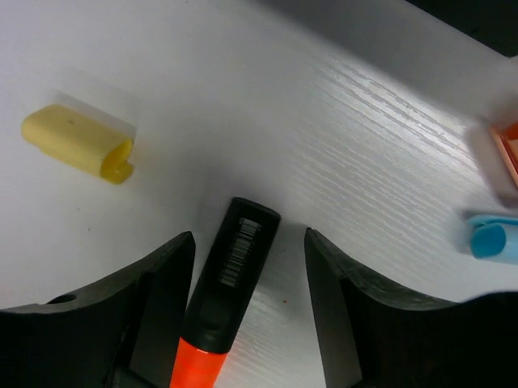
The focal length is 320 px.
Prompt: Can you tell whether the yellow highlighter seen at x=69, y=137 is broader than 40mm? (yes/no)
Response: No.

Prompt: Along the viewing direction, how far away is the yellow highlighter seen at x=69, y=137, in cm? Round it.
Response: Approx. 13cm.

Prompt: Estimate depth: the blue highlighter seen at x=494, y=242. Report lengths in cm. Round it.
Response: Approx. 13cm.

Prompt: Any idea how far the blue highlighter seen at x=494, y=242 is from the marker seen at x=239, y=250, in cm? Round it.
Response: Approx. 10cm.

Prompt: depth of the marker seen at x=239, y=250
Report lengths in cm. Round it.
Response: Approx. 14cm.

